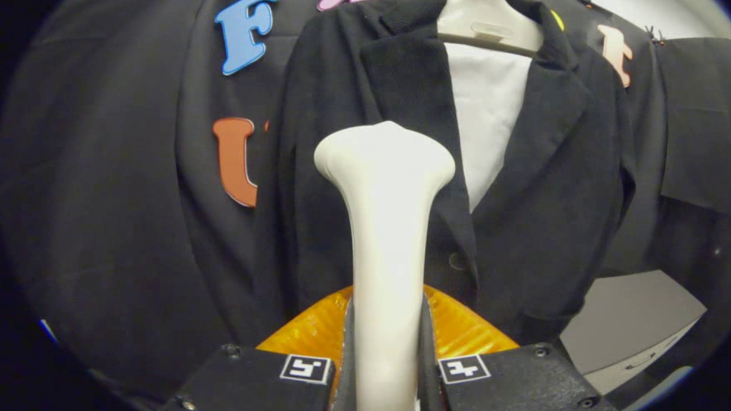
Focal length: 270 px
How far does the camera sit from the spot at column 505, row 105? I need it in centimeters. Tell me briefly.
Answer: 20.2cm.
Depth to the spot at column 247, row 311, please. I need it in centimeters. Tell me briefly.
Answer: Somewhere near 92.4cm.
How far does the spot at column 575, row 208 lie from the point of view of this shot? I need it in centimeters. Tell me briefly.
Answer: Roughly 20.8cm from the viewpoint.
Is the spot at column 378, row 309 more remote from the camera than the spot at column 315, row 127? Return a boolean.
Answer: false
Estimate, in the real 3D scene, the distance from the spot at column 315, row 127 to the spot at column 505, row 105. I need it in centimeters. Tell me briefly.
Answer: Looks like 17.5cm.
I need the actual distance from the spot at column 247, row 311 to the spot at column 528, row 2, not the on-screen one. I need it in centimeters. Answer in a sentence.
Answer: My estimate is 127.3cm.
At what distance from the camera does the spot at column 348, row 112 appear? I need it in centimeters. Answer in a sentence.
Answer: That's 21.6cm.
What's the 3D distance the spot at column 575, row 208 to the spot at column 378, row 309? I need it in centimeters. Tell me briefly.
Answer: Best guess: 23.1cm.
